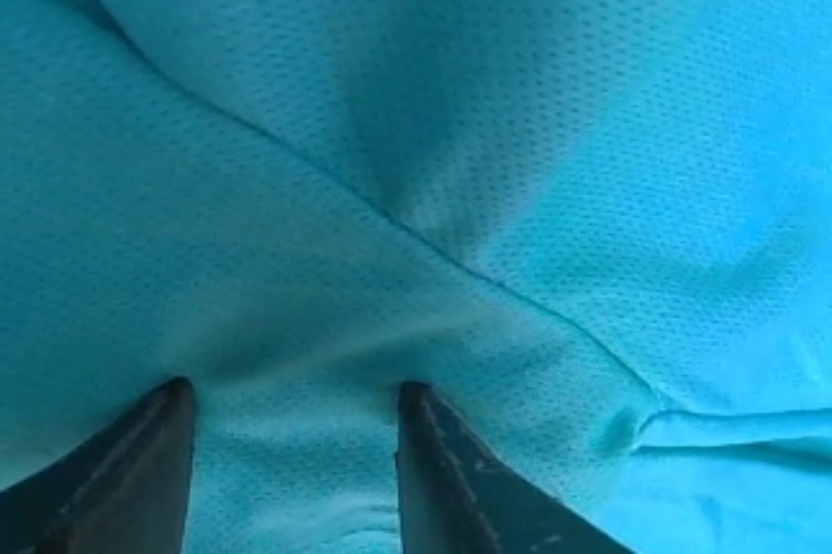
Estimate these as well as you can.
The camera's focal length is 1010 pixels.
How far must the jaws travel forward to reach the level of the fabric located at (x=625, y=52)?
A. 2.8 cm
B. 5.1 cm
A
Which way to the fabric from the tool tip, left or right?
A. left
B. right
B
